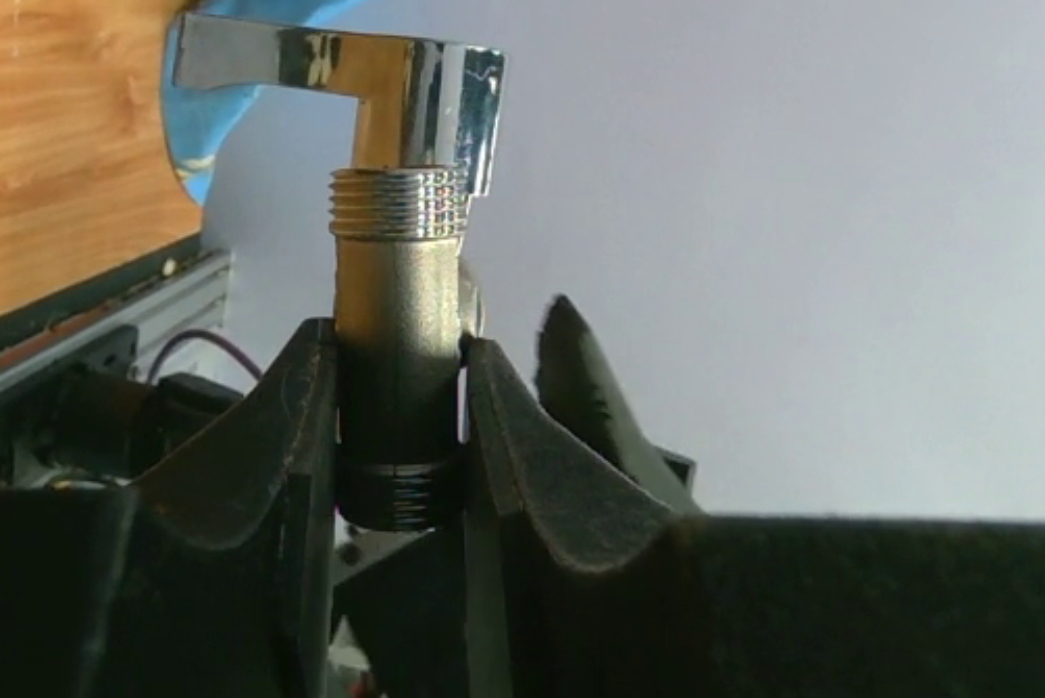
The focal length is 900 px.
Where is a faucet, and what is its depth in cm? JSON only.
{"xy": [421, 84], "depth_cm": 12.8}
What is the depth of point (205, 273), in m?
0.818
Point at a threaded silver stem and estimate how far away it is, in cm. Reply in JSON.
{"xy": [396, 205], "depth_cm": 12.3}
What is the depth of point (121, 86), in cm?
59.0
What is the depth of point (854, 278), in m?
0.776
